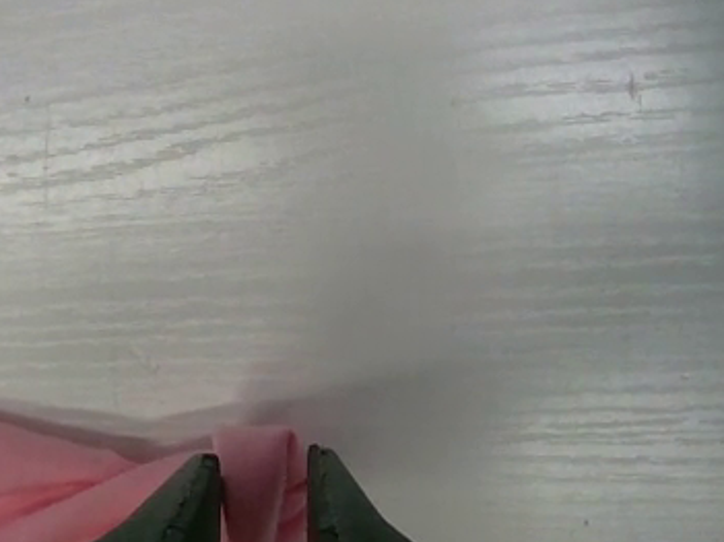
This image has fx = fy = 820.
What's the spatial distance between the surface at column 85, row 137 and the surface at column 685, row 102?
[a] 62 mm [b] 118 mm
[b] 118 mm
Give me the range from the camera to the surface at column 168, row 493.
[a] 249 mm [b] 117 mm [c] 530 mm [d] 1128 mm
[b] 117 mm
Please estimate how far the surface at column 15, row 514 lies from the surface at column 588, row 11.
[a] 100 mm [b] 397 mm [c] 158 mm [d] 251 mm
[c] 158 mm
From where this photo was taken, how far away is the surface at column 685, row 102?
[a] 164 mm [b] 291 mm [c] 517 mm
[a] 164 mm
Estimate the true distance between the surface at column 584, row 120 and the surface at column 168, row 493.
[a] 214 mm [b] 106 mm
[b] 106 mm
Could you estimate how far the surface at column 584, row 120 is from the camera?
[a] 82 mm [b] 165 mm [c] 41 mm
[b] 165 mm
